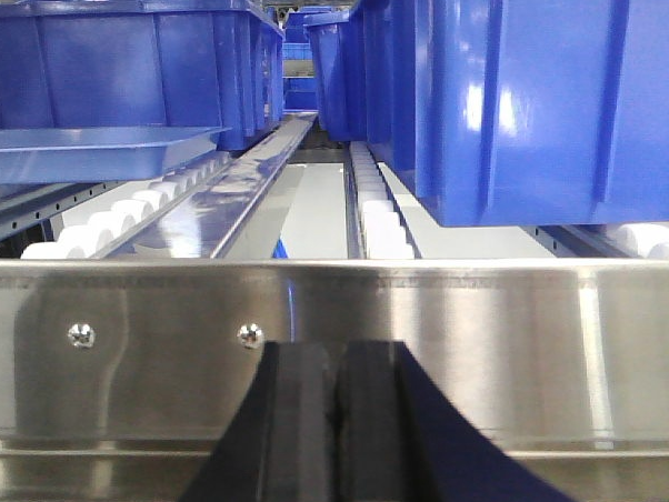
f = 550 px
What distance is the spot at pixel <496, 90> from the camera at? -> 288 mm
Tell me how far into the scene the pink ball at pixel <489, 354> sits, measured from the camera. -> I can't answer that: there isn't a pink ball in the photo.
Find a rail. Give the pixel, then the depth in millimeters. -> <476, 337>, 198 mm
